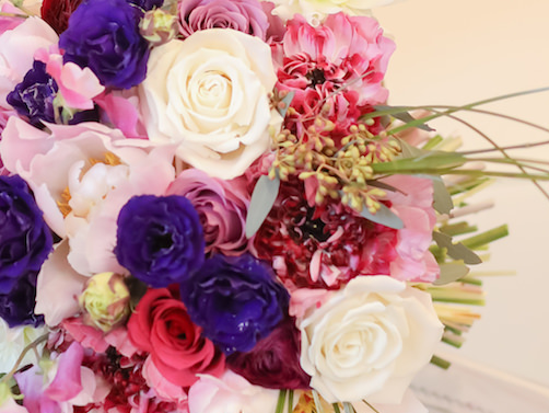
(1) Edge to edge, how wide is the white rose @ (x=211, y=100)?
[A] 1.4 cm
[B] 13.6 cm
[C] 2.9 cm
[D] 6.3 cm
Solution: D
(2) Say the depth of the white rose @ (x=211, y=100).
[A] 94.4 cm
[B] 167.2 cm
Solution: A
